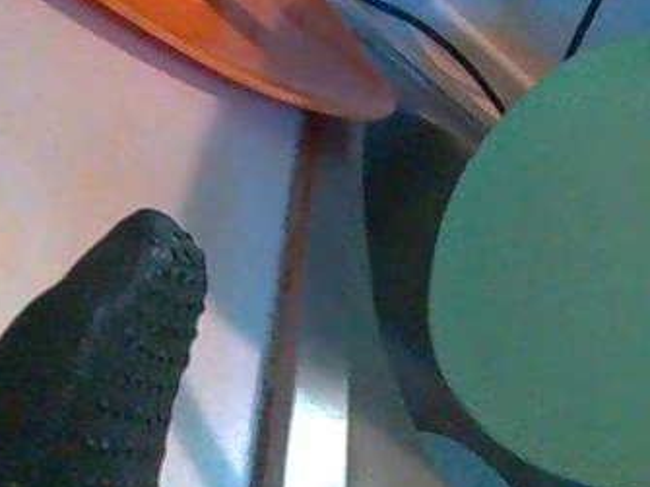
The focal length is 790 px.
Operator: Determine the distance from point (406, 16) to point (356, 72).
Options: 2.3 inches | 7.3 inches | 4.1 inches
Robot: 7.3 inches
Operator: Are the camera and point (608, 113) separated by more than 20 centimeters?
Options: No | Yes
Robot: Yes
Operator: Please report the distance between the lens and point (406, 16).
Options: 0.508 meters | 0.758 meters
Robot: 0.508 meters
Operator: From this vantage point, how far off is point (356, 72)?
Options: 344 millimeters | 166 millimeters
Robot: 344 millimeters
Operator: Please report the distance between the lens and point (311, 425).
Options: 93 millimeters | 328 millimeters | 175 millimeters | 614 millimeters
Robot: 175 millimeters
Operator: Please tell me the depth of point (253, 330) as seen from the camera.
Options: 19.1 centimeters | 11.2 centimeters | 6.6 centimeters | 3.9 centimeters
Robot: 19.1 centimeters
